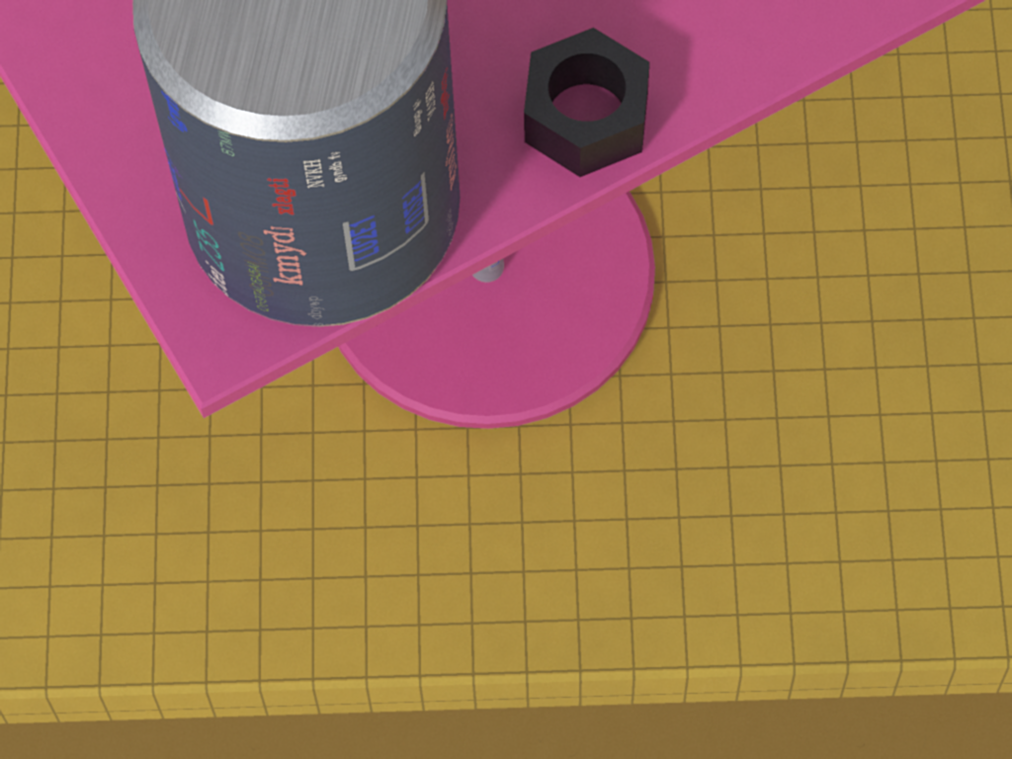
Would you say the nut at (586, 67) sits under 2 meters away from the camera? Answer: yes
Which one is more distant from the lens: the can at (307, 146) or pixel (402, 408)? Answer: pixel (402, 408)
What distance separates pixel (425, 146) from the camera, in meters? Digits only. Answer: 0.717
